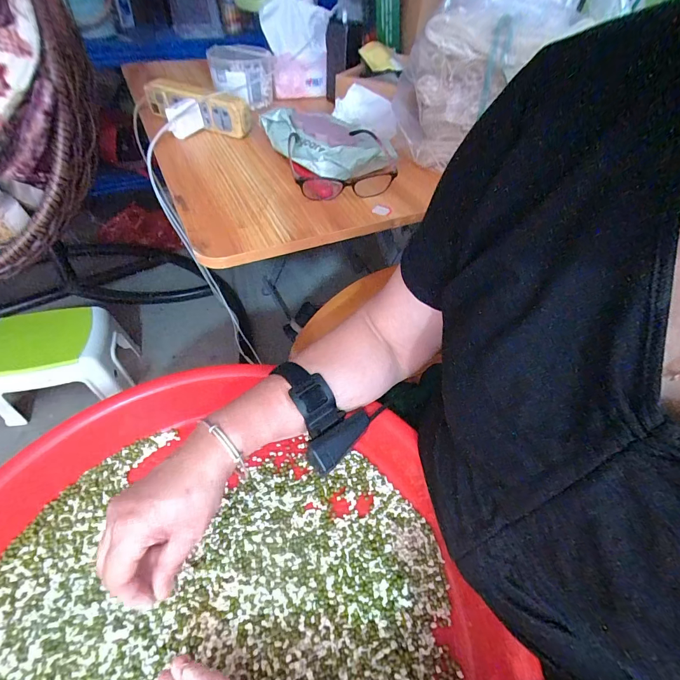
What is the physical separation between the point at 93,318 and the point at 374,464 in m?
0.892

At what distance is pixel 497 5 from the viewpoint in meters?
0.428

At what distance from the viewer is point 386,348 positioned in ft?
1.253

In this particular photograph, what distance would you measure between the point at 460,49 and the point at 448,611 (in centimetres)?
63.2

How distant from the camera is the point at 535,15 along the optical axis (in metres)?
0.424

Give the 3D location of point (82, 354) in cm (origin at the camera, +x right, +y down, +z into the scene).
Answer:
(-62.4, 3.6, 88.6)

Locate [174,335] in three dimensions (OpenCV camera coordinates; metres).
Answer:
(-0.554, -0.016, 1.220)

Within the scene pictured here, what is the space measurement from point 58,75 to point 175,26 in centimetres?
113.2

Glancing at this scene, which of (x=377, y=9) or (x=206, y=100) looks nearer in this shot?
(x=206, y=100)

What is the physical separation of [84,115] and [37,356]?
56.3cm

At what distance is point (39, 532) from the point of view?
0.385 metres

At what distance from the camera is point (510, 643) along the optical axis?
277 millimetres

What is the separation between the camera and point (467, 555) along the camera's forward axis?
27.4 centimetres

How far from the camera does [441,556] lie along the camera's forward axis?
361mm

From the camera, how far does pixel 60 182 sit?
0.545 meters

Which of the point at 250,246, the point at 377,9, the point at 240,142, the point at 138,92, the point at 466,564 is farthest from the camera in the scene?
the point at 138,92

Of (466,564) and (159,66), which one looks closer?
(466,564)

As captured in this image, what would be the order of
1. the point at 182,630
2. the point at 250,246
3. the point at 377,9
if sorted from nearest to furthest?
the point at 182,630 → the point at 250,246 → the point at 377,9

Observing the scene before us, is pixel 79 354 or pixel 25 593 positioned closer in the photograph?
pixel 25 593

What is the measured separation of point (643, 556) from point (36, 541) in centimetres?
51.4

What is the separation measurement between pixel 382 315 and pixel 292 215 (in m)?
0.199

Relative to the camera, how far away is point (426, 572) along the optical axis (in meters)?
0.351

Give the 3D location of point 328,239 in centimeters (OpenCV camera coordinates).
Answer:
(-1.5, -12.7, 45.9)
